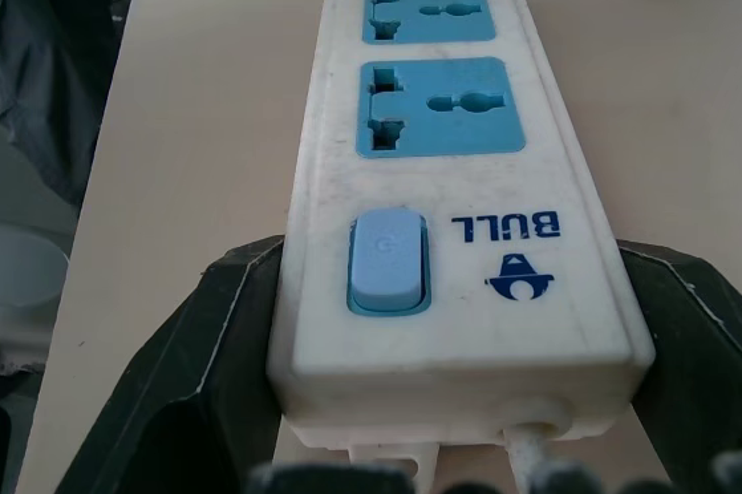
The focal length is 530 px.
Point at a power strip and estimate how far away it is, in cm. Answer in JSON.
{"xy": [455, 307], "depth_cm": 7.5}
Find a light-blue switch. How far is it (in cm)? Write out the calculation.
Location: (388, 271)
Endpoints: (352, 260), (422, 260)
Span in the image = 422 - 352 = 70 px
Actual span ≈ 1.0 cm
Depth = focal length * actual span / span in the image = 530 * 1.0 / 70 = 7.6 cm
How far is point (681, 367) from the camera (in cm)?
6.8
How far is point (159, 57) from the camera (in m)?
0.194
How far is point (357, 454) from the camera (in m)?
0.086
